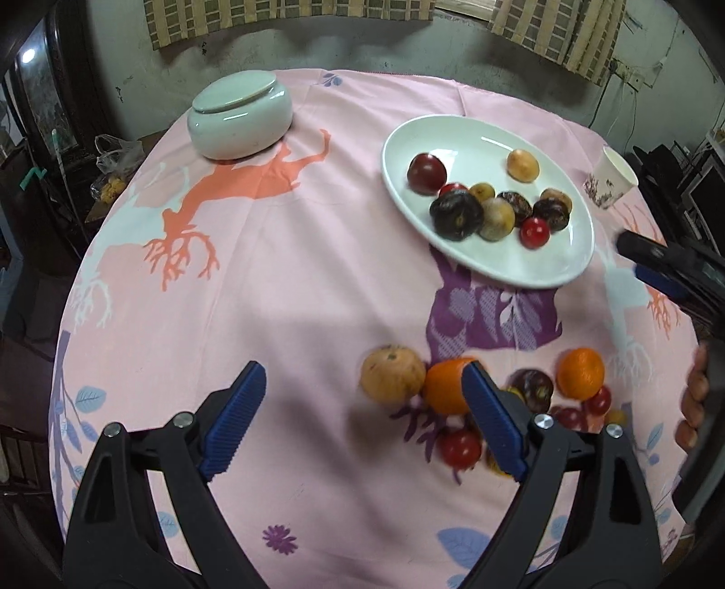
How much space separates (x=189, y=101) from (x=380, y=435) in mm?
1227

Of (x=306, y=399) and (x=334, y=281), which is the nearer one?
(x=306, y=399)

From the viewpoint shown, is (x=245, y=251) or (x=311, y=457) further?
(x=245, y=251)

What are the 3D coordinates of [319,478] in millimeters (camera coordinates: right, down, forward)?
(-29, 130, 157)

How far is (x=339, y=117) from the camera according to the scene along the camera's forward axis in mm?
321

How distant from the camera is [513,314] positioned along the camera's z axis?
8.56 inches

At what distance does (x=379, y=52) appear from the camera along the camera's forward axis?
0.664 metres

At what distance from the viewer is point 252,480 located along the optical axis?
0.151 metres

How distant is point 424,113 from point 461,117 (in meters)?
0.058

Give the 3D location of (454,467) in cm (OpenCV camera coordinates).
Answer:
(6.2, 12.1, 15.3)

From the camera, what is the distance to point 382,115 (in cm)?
32.2

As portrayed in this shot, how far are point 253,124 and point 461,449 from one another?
14.05 inches

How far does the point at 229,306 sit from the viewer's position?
0.677ft

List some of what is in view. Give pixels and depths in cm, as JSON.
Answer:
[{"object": "tan fruit", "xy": [392, 374], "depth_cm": 16.1}, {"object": "pink deer-print worktop", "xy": [295, 281], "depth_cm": 22.0}, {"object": "dark fruit", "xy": [533, 391], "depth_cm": 16.9}, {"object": "orange", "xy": [447, 385], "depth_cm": 15.9}]

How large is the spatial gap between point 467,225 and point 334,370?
158 millimetres

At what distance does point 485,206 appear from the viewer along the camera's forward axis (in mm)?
227

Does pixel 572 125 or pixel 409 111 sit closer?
pixel 409 111

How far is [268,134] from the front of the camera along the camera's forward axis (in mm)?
279
